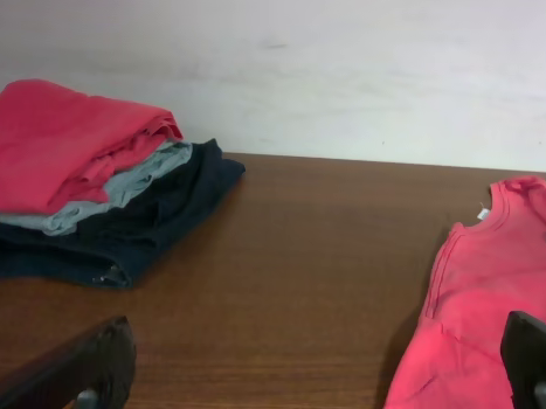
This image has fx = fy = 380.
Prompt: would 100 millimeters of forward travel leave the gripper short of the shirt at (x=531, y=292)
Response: Yep.

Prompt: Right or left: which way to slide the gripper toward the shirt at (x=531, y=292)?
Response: Right.

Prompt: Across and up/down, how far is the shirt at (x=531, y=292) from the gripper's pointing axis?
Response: Right by 204 millimeters and down by 171 millimeters.

